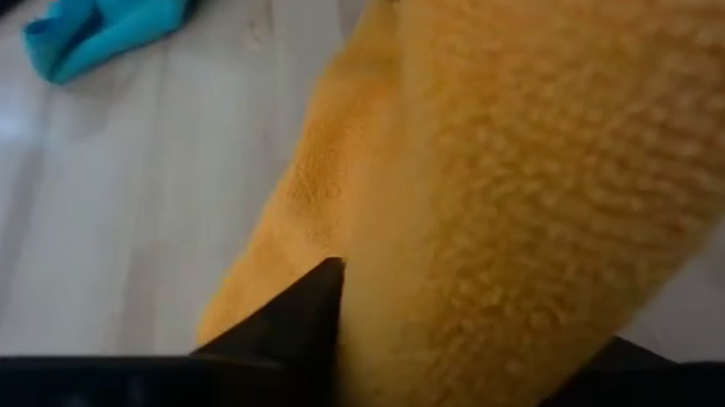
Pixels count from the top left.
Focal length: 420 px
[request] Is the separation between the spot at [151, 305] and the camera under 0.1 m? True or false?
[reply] False
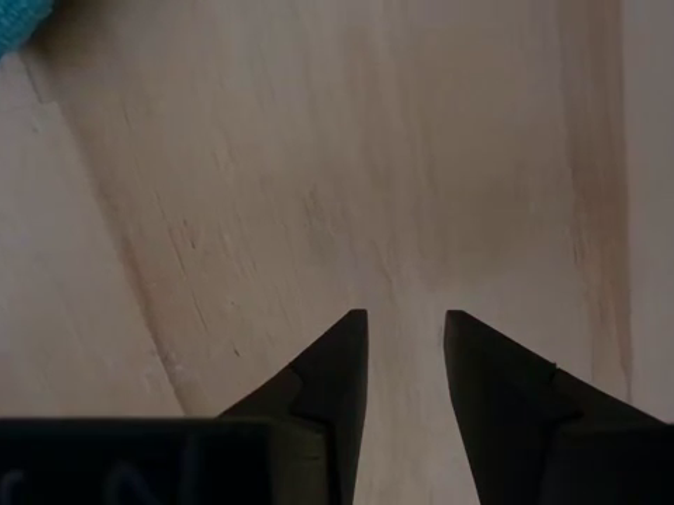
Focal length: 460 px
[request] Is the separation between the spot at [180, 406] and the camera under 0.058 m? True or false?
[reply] False
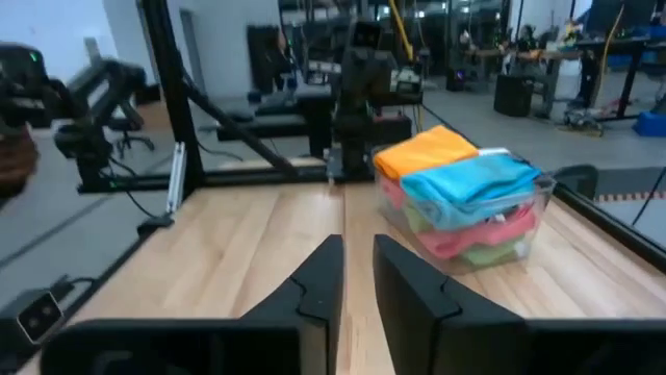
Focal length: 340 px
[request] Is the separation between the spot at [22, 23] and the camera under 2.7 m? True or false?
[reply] False
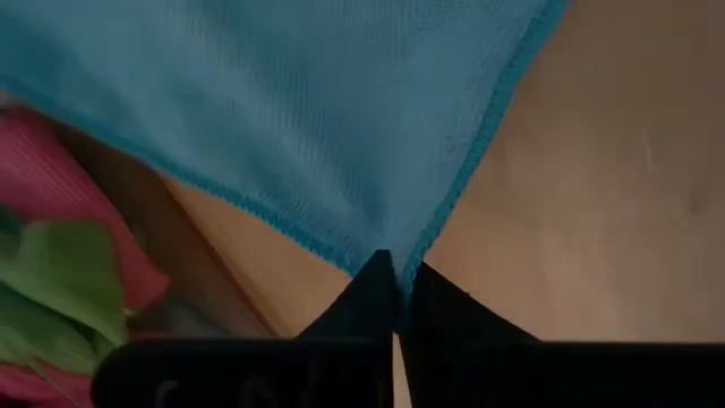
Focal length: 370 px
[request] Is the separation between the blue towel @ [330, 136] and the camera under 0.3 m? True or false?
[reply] True
